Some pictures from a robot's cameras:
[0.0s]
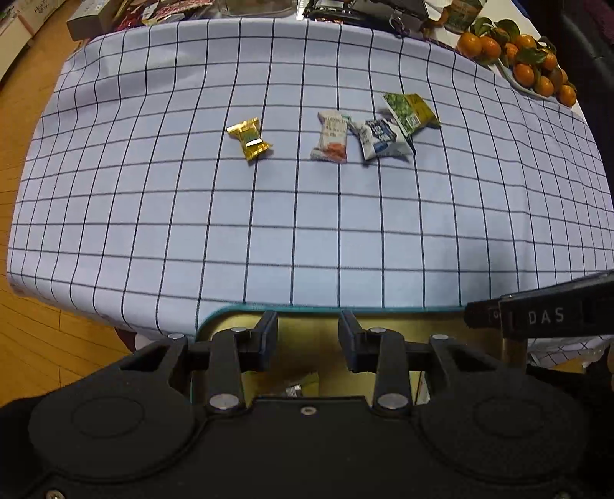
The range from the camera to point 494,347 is 24 cm.
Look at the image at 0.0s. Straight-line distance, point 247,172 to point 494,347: 31 cm.
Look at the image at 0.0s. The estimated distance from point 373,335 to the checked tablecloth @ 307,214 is 18 cm.
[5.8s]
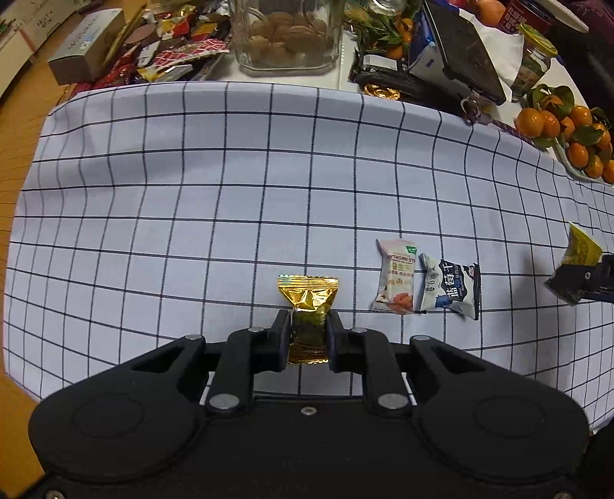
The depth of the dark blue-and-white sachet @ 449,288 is 21 cm.
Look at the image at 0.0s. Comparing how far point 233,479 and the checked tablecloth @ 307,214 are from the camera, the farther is the checked tablecloth @ 307,214.
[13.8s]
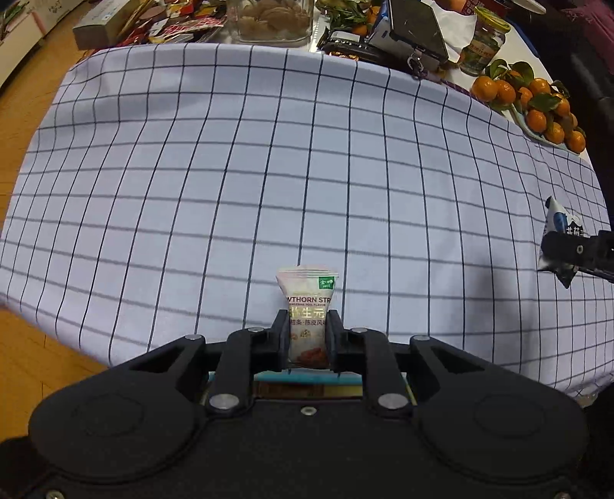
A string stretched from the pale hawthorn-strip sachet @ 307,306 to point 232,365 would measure 8 cm.
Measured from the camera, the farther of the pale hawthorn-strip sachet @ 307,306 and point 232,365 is the pale hawthorn-strip sachet @ 307,306.
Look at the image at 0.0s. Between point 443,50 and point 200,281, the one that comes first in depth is point 200,281.
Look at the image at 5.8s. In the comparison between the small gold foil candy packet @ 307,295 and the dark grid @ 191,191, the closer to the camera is the small gold foil candy packet.
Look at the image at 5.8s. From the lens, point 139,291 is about 22 cm away.
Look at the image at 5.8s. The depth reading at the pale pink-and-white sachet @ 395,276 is 22 cm.
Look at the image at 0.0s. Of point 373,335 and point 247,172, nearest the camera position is point 373,335.
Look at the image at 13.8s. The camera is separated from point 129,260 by 24 cm.
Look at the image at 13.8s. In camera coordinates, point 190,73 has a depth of 27 cm.
